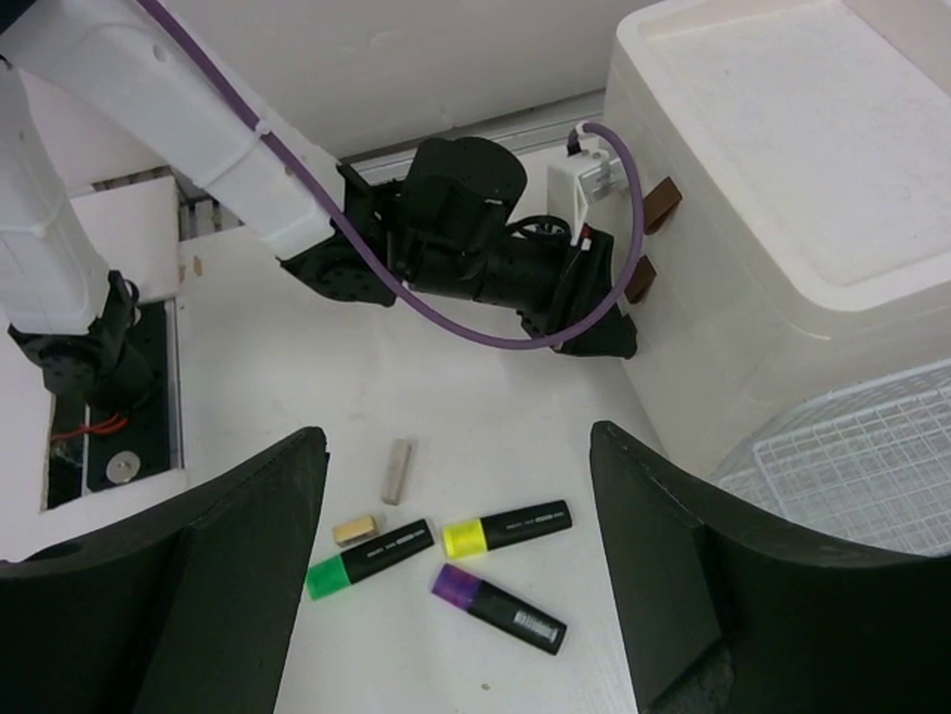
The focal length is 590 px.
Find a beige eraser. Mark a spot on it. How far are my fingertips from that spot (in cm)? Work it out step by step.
Where the fingertips would meet: at (457, 437), depth ~ 14.9 cm
Beige eraser: at (361, 528), depth ~ 47.1 cm
Ahead = object depth - fingertip depth = 47.1 - 14.9 = 32.2 cm
Right of the fingertips ~ -8.8 cm
Down from the fingertips ~ 11.5 cm
Distance = sqrt(ahead**2 + right**2 + down**2) = sqrt(32.2**2 + (-8.8)**2 + 11.5**2) = 35.3 cm
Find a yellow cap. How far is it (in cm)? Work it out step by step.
Location: (464, 539)
Opposite edges: (444, 544), (483, 535)
Apparent span = sqrt((483 - 444)**2 + (544 - 535)**2) = 40 px
True span ~ 3.2 cm
Distance = focal length * true span / apparent span = 590 * 3.2 / 40 = 47.2 cm
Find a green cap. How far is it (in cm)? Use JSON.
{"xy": [329, 576], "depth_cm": 45.7}
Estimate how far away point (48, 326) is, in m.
0.43
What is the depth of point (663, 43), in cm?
40.9
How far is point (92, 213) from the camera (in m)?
0.69
